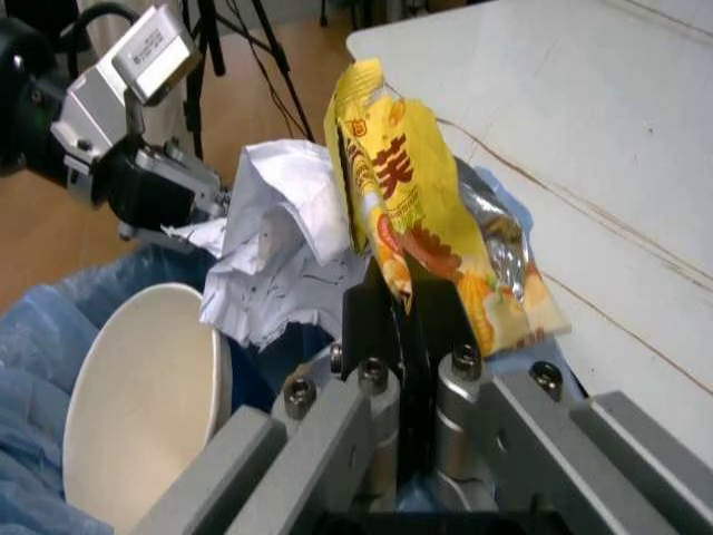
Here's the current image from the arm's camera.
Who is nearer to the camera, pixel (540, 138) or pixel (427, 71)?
pixel (540, 138)
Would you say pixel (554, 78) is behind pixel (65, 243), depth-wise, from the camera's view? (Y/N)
N
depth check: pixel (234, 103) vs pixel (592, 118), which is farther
pixel (234, 103)
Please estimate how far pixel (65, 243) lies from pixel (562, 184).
1689 mm
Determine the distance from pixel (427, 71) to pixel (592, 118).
178 mm
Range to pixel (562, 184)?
311 mm
